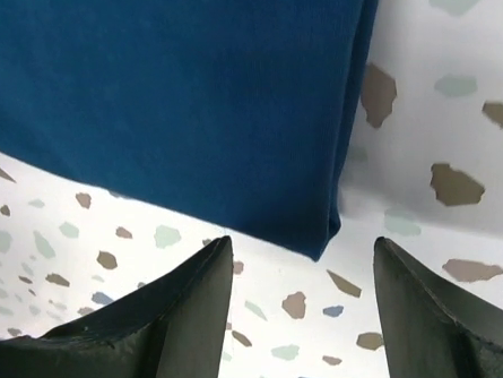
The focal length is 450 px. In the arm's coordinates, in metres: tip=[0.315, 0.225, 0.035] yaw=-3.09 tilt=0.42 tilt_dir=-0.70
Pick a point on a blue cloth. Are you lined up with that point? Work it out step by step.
Blue cloth: pixel (170, 61)
Going straight down, the gripper lands at: (308, 235)
Error right in the picture ≈ -0.045 m
Error up in the picture ≈ 0.055 m
Picture right, in the arm's axes = (cos(yaw), sin(yaw)) = (cos(-3.09), sin(-3.09)) = (-0.999, -0.052)
Picture up, in the arm's axes = (-sin(yaw), cos(yaw)) = (0.052, -0.999)
Move = error right × picture right + error up × picture up = -0.045 × (-0.999, -0.052) + 0.055 × (0.052, -0.999) = (0.048, -0.053) m
Target = tip + move = (0.315, 0.225) + (0.048, -0.053) = (0.363, 0.172) m
Distance to move = √(0.048² + (-0.053)²) = 0.072 m
Lined up (within 0.02 m)? 0.072 ≥ 0.02, so no
